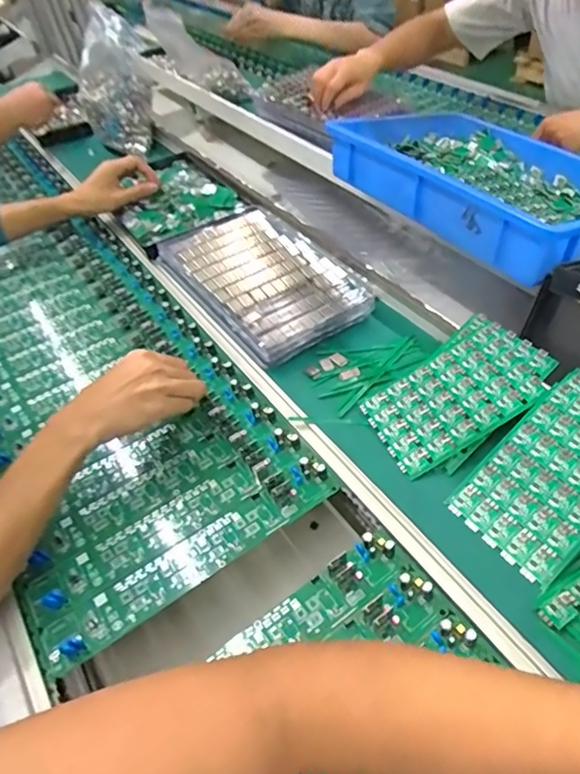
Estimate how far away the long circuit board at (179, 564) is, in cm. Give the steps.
Edges: (35, 652), (311, 454)
Real span ≈ 30.7 cm
Span in pixels = √((311 - 35)² + (652 - 454)²) = 340 px
Focal length ≈ 550 px
Distance = focal length · real span / span in pixels = 550 · 30.7 / 340 = 49.7 cm
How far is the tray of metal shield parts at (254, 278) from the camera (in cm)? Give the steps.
Edges: (158, 246), (373, 306)
Real span ≈ 29.8 cm
Span in pixels = √((373 - 158)² + (306 - 246)²) = 223 px
Distance = focal length · real span / span in pixels = 550 · 29.8 / 223 = 73.5 cm
